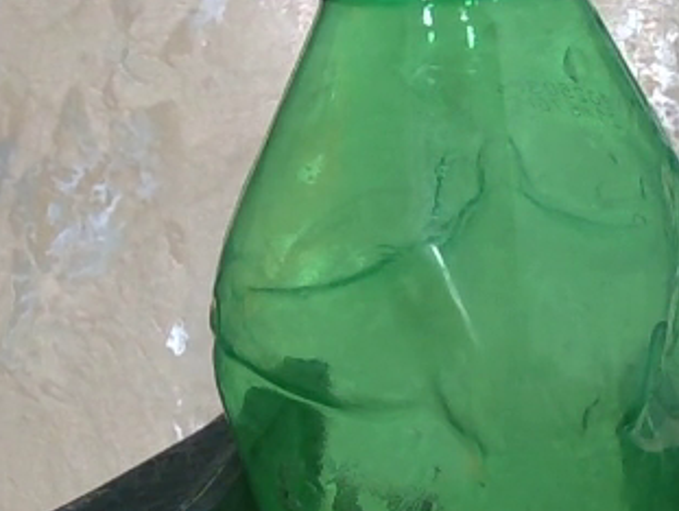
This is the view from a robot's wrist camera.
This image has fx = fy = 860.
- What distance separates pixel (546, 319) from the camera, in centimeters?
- The z-distance from the camera to pixel (546, 319) is 7.8 cm.
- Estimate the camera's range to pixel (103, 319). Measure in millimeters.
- Pixel (103, 319) sits 288 mm from the camera.
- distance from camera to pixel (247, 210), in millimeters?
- From the viewpoint of this photo, pixel (247, 210) is 92 mm away.
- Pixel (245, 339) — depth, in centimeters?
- The estimated depth of pixel (245, 339) from the camera is 9.0 cm.
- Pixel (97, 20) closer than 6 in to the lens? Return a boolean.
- false
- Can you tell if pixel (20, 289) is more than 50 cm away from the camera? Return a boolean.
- false
